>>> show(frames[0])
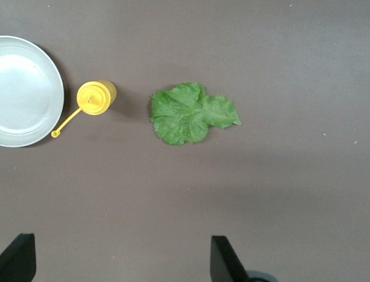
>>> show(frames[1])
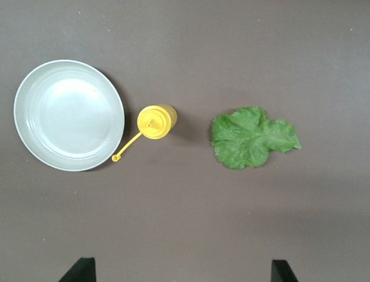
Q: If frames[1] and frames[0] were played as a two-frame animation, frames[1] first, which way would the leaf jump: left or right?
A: left
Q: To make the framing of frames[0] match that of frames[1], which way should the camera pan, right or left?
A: left
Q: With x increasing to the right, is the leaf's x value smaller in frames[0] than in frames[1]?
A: yes
